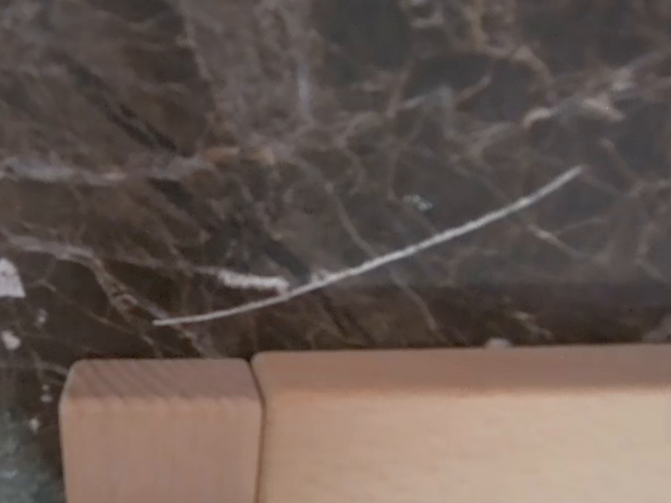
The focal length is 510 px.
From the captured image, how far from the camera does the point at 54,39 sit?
0.207ft

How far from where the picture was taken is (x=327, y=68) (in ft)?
0.250

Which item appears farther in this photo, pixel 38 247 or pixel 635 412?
pixel 635 412

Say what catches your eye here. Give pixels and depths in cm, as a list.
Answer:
- sixth plank [556,457]: 8.8 cm

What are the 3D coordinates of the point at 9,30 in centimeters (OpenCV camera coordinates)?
(-4.1, -2.7, 6.1)

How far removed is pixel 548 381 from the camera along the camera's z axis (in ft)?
0.285

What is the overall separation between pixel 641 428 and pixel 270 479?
5.5cm

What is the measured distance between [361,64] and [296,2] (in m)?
0.012

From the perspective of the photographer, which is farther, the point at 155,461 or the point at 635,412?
the point at 635,412

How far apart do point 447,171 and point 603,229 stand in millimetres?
27

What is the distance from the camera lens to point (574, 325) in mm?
100

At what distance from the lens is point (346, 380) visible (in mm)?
78

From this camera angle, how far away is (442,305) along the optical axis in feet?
0.300

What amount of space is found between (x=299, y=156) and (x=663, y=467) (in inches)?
2.81

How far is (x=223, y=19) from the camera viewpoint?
2.76 inches

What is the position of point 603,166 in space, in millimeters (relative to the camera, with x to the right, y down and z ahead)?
(36, -10, 93)

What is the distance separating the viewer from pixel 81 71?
0.065 metres

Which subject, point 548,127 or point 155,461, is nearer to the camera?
point 155,461
